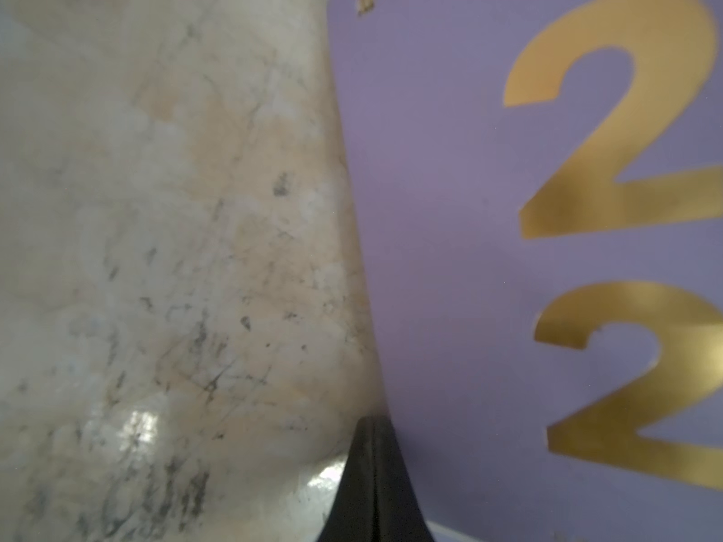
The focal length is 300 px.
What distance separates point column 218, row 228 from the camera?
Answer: 8.1 centimeters.
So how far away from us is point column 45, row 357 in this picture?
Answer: 7.4 centimeters.
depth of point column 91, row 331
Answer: 7.6 centimeters.
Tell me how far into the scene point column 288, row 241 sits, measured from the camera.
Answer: 8.5 centimeters.
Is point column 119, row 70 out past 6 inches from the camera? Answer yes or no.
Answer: No.
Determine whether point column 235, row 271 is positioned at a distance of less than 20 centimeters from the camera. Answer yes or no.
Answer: Yes.
